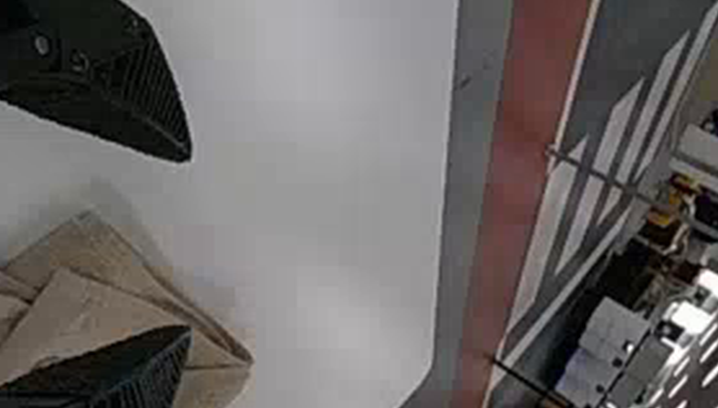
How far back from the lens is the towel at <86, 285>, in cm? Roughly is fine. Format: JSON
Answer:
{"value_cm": 30}
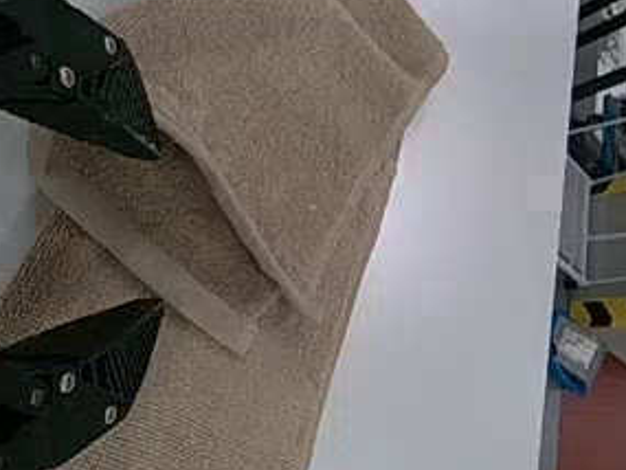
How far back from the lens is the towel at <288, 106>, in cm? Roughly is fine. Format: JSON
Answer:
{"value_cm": 27}
